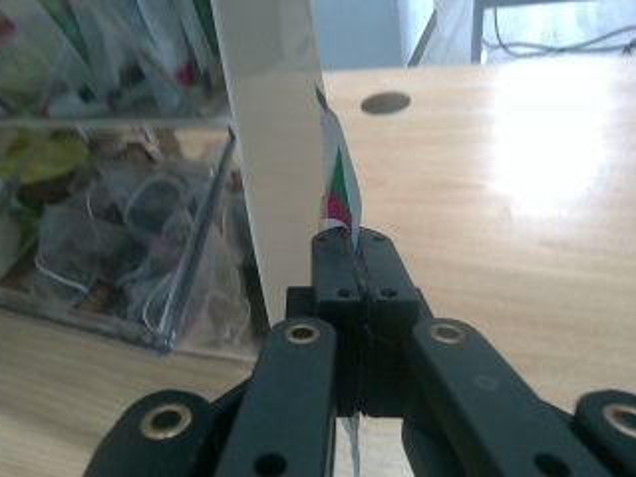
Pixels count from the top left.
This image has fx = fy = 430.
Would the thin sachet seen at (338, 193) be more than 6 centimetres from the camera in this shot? Yes
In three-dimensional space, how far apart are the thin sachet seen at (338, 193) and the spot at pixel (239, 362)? ~15.3 centimetres
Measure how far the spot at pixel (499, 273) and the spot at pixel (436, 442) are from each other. ~20.6 centimetres
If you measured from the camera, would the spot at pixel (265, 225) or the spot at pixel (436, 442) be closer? The spot at pixel (436, 442)
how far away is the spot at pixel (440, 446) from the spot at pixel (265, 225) ~14.6 centimetres
